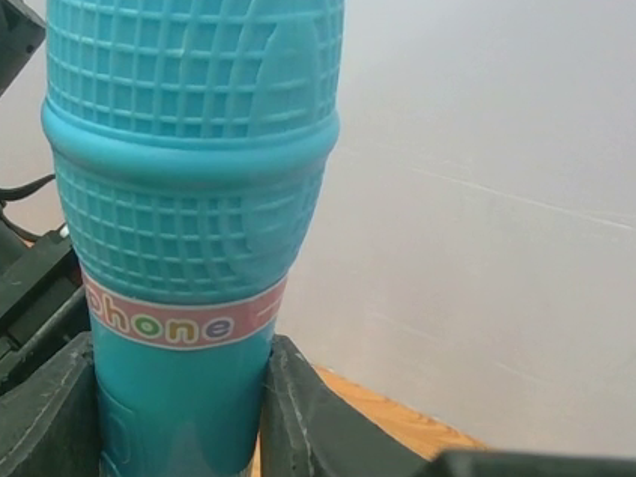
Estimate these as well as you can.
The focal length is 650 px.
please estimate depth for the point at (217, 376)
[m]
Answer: Approximately 0.105 m.
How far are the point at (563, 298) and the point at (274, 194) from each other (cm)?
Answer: Just about 51.8 cm.
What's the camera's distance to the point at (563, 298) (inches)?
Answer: 22.1 in.
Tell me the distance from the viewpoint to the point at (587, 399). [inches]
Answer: About 22.8 in.
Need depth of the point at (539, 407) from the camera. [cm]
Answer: 59.9 cm or so.
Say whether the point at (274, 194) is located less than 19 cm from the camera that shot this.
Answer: yes
